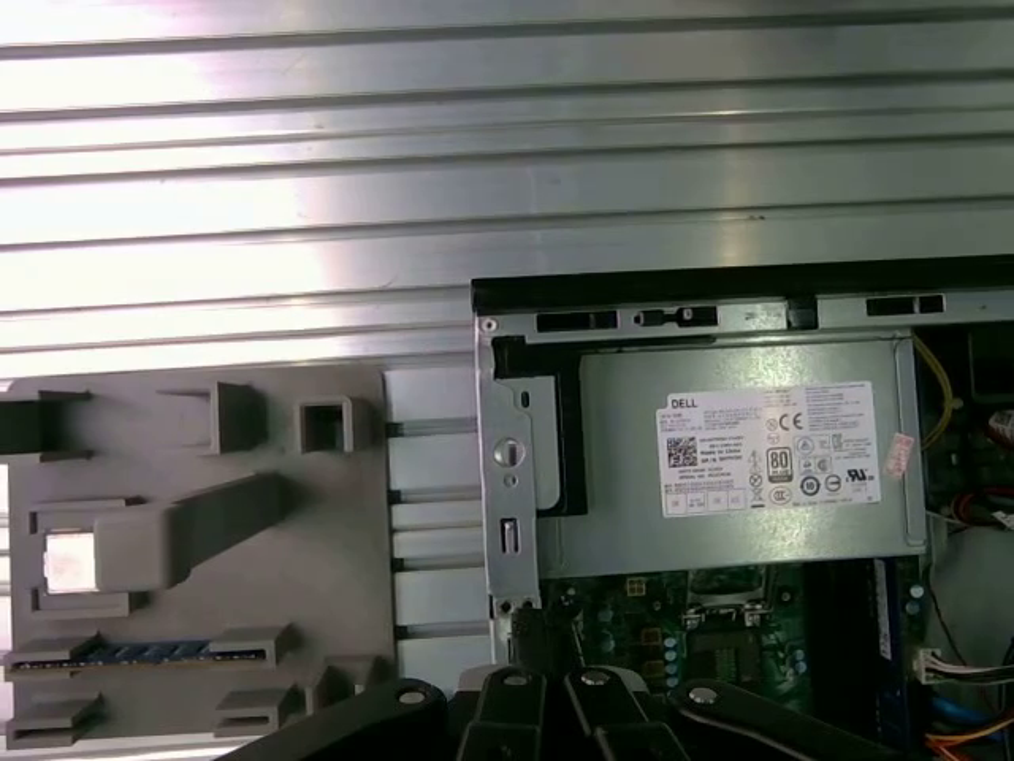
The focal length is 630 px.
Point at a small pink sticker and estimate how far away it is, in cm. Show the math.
Location: (895, 463)
Endpoints: (891, 477), (905, 435)
Size in pixels = √((905 - 891)² + (477 - 435)²) = 44 px
Actual size ≈ 1.6 cm
Distance = focal length × actual size / size in pixels = 630 × 1.6 / 44 = 22.9 cm
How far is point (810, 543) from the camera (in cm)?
21.7
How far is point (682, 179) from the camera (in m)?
0.382
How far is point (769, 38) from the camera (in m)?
0.384
